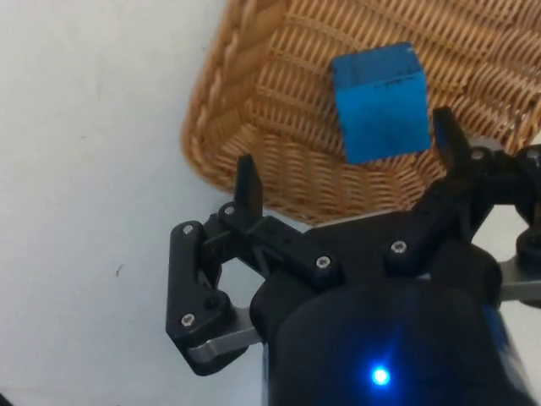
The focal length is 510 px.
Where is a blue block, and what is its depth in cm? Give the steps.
Location: (380, 102)
Endpoints: (373, 49), (393, 157)
Apparent span = sqrt((393 - 373)^2 + (157 - 49)^2) = 110 px
Physical span: about 6.8 cm
Distance = focal length * physical span / apparent span = 510 * 6.8 / 110 = 31.5 cm
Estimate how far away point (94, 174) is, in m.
0.405
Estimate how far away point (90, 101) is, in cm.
36.8
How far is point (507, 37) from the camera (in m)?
0.316
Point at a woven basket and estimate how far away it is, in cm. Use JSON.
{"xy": [237, 93], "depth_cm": 32.7}
